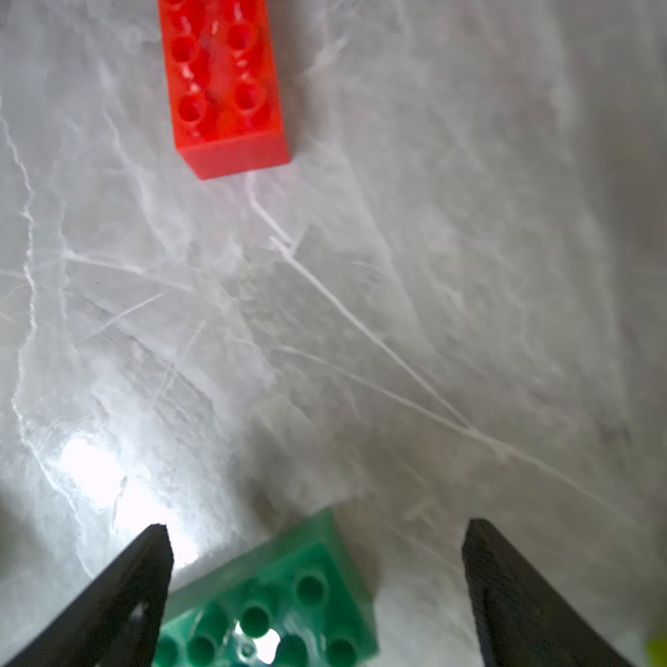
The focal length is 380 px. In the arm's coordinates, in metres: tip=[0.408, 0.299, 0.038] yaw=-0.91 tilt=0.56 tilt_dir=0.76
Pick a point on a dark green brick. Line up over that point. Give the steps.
Dark green brick: pixel (268, 607)
Where the gripper would land: (312, 528)
Gap right in the image ≈ -0.011 m
Gap up in the image ≈ -0.017 m
Image right, in the arm's axes = (cos(yaw), sin(yaw)) = (cos(-0.91), sin(-0.91)) = (0.614, -0.790)
Image up, in the arm's axes = (-sin(yaw), cos(yaw)) = (0.790, 0.614)
Move = gap right × image right + gap up × image up = -0.011 × (0.614, -0.790) + (-0.017) × (0.790, 0.614) = (-0.020, -0.002) m
Goal = tip + move = (0.408, 0.299) + (-0.020, -0.002) = (0.388, 0.297) m
Length of the move = √((-0.020)² + (-0.002)²) = 0.02010 m
Lined up already (within 0.02 m)? 0.02010 ≥ 0.02, so no
